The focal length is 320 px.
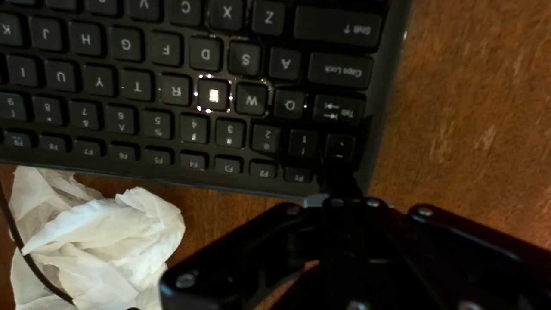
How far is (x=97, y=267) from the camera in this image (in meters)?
0.206

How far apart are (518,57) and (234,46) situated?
14.2 cm

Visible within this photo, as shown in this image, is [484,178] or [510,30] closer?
[510,30]

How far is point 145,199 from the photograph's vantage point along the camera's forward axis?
185mm

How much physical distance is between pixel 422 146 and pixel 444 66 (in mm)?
46

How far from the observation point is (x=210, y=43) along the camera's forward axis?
0.476 feet

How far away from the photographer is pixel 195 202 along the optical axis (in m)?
0.209

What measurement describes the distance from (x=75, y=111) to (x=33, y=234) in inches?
4.33

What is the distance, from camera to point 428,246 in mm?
94

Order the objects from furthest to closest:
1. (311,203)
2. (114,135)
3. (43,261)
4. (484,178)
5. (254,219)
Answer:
(43,261)
(484,178)
(114,135)
(311,203)
(254,219)

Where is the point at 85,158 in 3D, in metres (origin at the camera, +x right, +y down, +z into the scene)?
(-0.105, 0.001, 0.174)

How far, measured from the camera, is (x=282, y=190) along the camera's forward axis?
17.5cm

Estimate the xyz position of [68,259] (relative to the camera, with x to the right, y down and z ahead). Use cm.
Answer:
(-13.8, 6.8, 20.8)

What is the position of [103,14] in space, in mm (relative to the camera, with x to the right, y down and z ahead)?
(-79, -64, 144)

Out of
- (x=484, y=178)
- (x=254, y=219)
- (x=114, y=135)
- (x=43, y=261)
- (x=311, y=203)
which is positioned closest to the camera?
(x=254, y=219)

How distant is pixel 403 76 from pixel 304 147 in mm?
65

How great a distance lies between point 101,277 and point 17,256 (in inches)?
2.63

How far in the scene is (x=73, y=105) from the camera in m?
0.160

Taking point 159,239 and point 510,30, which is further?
point 159,239

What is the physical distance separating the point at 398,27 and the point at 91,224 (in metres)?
0.203

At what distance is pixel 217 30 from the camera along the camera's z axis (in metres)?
0.144

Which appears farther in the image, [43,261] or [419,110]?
[43,261]

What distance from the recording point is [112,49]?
14.8 centimetres
